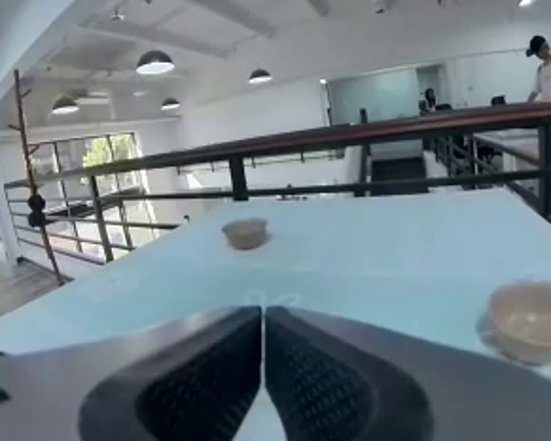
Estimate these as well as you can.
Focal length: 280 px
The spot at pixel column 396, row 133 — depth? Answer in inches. Estimated at 36.1 inches.
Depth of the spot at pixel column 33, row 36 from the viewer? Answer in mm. It's 1626 millimeters away.
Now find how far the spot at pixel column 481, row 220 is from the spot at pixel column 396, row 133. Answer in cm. Best guess: 44.8 centimeters.
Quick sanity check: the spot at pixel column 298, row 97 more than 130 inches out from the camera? yep
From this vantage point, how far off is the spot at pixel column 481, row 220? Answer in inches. 23.2 inches.
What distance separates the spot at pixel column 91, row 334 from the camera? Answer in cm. I'd say 40.5 centimeters.
